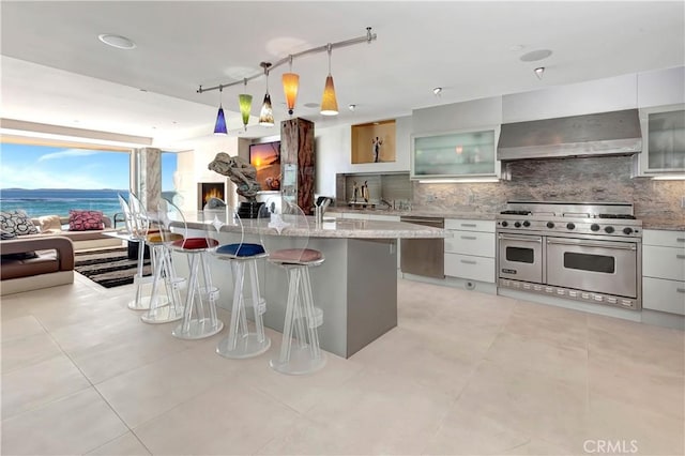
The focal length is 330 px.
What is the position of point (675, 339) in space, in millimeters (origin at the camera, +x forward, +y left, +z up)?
(2734, -2732, -917)

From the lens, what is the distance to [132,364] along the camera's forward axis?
225 cm

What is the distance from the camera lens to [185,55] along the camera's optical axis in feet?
9.61

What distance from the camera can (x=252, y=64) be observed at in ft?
10.3

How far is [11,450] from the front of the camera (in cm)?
147

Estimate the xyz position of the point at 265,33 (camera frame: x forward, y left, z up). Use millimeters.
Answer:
(2541, 583, 1479)

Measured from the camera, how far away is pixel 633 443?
1.55 meters

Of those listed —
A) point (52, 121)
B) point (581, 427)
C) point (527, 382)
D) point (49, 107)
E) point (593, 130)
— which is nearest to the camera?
point (581, 427)

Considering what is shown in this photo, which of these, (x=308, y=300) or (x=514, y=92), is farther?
(x=514, y=92)

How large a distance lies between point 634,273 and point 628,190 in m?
1.00

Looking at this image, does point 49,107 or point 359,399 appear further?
point 49,107

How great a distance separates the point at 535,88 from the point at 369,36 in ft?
7.52

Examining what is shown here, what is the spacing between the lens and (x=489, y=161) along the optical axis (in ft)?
13.5

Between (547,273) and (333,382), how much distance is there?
276 cm

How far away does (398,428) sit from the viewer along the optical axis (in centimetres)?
164

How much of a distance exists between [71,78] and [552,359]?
19.5ft

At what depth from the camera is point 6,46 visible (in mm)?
2777

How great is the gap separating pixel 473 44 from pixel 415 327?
2402 millimetres

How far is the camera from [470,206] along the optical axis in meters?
4.60

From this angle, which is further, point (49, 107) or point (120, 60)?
point (49, 107)

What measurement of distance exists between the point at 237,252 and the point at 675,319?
3826 mm

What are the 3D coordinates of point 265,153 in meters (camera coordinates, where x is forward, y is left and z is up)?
(7.30, 1.68, 1.63)

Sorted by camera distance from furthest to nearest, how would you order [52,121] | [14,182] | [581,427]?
1. [14,182]
2. [52,121]
3. [581,427]
